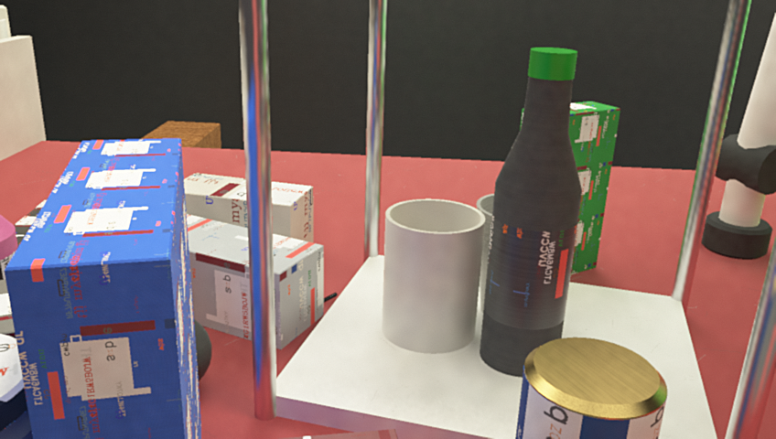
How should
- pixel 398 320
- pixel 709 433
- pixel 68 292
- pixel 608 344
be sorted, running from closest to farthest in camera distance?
pixel 68 292, pixel 608 344, pixel 709 433, pixel 398 320

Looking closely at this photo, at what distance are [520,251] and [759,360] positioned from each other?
0.526 feet

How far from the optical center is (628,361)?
340 mm

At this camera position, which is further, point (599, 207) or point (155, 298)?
point (599, 207)

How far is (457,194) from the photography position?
96.0 cm

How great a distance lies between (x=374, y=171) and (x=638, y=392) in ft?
1.318

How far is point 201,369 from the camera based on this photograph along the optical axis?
0.495 metres

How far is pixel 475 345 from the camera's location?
553 millimetres

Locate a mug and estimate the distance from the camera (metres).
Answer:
(431, 274), 0.516 metres

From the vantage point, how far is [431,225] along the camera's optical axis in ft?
1.904

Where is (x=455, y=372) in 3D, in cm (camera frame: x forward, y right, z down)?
(51.6, 4.9, 11.3)

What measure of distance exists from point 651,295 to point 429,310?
0.800 feet

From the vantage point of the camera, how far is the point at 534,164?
18.32 inches

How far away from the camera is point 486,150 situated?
3.240 metres

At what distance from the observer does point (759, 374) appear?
0.378 metres

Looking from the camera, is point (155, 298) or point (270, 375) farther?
point (270, 375)

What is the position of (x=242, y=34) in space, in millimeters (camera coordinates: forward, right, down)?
(393, -81, -104)

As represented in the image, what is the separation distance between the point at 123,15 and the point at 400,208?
2914 millimetres
